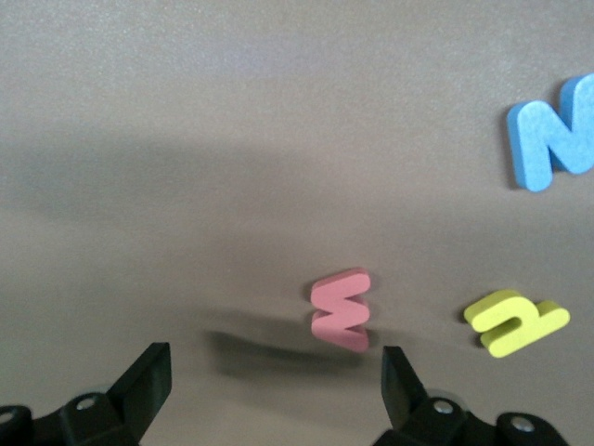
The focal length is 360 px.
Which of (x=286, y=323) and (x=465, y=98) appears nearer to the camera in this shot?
(x=465, y=98)

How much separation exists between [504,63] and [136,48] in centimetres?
13.5

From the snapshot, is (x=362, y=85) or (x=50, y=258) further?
(x=50, y=258)

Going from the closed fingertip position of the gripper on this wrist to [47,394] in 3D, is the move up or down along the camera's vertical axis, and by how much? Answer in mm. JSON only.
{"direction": "down", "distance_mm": 23}

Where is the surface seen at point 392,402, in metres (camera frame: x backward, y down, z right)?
(-0.134, 0.066, 0.034)

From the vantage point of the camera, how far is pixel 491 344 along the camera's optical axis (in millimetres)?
148

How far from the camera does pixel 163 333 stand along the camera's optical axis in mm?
167

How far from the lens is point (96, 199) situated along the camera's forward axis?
15.2cm

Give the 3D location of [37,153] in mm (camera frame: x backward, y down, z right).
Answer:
(-149, -31, -110)

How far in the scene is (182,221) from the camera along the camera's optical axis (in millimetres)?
152

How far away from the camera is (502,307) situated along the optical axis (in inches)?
5.64

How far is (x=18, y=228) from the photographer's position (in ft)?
0.52

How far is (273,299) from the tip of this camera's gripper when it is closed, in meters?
0.03

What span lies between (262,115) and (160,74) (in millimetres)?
42

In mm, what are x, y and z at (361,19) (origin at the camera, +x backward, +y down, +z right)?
(-127, -74, 22)

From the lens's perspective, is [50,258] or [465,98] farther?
[50,258]

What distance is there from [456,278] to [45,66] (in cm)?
18.5

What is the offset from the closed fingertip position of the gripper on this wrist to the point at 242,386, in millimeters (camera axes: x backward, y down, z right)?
(-7, 14, -17)

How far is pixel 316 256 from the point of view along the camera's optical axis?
151mm

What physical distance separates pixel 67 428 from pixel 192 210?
0.08 metres

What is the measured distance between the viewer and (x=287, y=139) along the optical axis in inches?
5.50

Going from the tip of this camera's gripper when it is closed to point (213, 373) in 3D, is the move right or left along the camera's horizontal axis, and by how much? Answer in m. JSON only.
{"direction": "left", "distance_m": 0.031}

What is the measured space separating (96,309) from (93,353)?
24 millimetres

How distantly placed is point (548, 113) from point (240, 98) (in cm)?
11.0

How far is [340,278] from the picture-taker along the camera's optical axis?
0.15 metres
